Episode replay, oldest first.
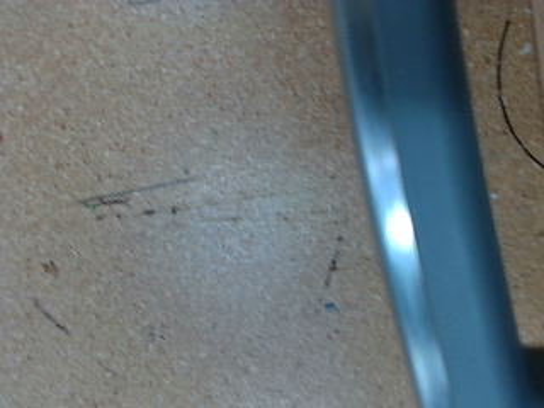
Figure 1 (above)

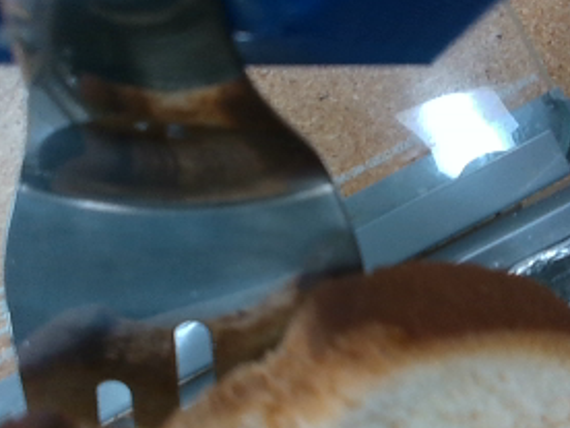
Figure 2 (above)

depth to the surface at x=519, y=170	172 mm.
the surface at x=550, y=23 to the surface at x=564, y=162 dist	95 mm.
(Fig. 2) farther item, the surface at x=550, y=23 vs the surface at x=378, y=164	The surface at x=550, y=23.
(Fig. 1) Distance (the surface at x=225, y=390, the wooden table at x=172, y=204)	102 mm.
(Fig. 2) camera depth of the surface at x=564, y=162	171 mm.
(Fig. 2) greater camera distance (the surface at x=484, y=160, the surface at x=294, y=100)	The surface at x=294, y=100.
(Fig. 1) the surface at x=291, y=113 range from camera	256 mm.
